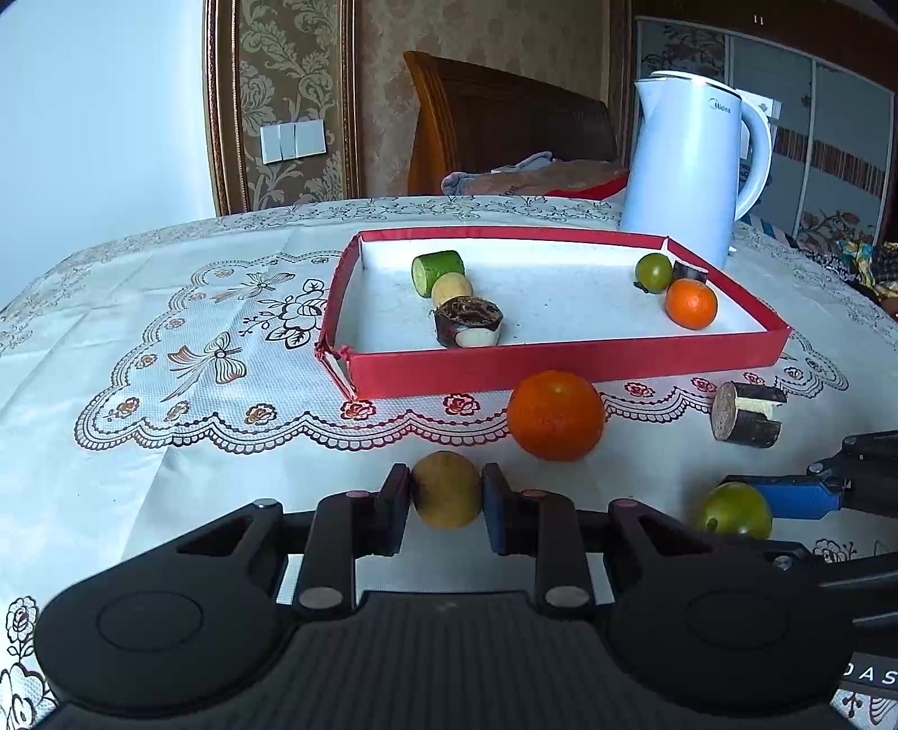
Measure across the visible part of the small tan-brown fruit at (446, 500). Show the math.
True span ≈ 2.8 cm
Edge pixels: (446, 451), (446, 529)
Span in the image = 529 - 451 = 78 px
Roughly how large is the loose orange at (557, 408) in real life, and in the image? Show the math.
True span ≈ 4.0 cm
Edge pixels: (542, 459), (569, 372)
Span in the image = √((569 - 542)² + (459 - 372)²) = 91 px
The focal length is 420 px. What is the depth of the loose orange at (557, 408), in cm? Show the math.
Distance from the camera = focal length · true span / span in the image = 420 · 4.0 / 91 = 18.5 cm
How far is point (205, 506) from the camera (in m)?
0.15
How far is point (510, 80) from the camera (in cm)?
133.0
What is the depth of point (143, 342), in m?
0.26
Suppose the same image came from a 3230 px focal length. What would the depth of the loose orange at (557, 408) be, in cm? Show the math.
Distance from the camera = focal length · true span / span in the image = 3230 · 4.0 / 91 = 142.0 cm
